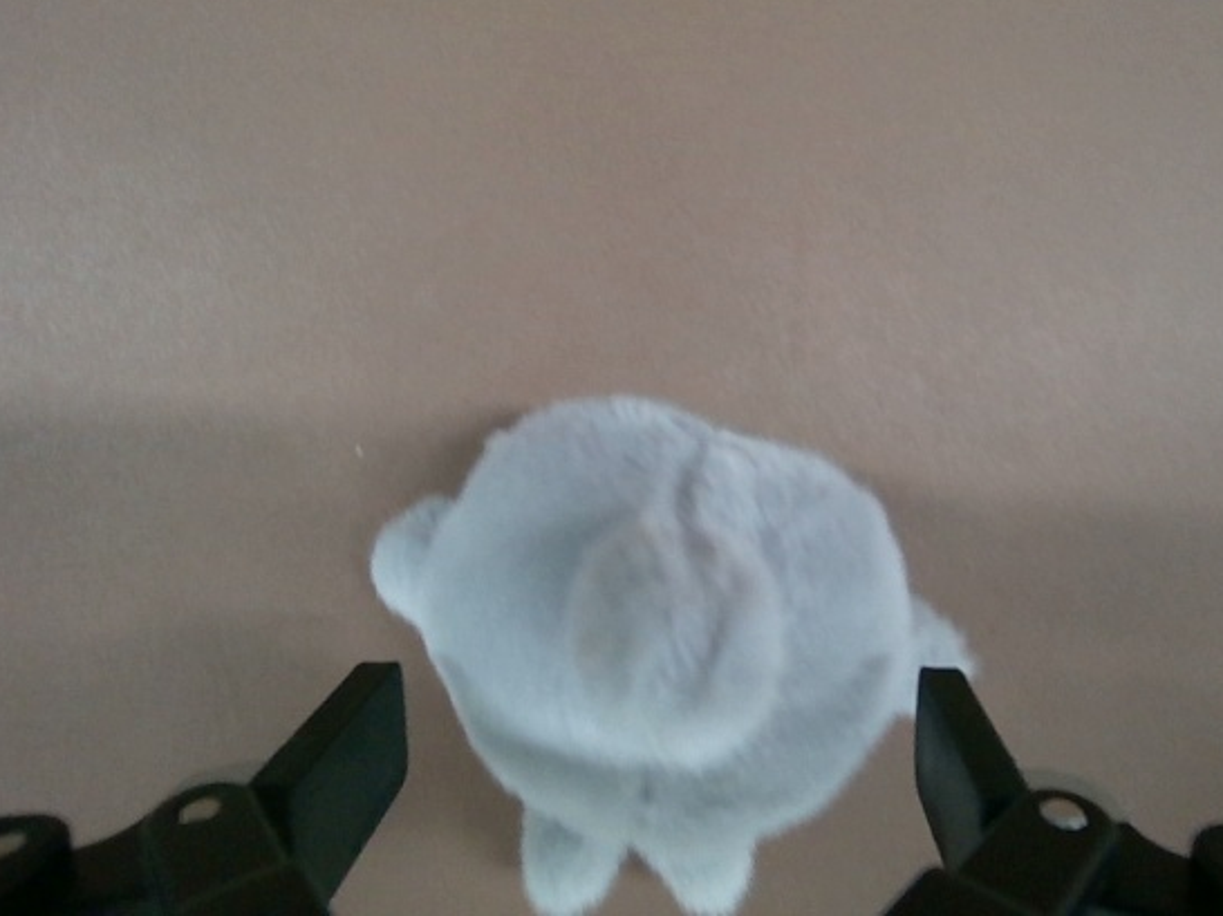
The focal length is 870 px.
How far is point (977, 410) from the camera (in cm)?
21.4
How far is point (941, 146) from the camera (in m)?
0.214
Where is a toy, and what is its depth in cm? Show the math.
Position in the image: (661, 625)
Endpoints: (524, 417), (785, 830)
Size in the image = sqrt((785 - 524)^2 + (830 - 417)^2) = 489 px
True size ≈ 10.5 cm
Distance from the camera = focal length * true size / size in the image = 870 * 10.5 / 489 = 18.7 cm
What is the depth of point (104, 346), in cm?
18.6
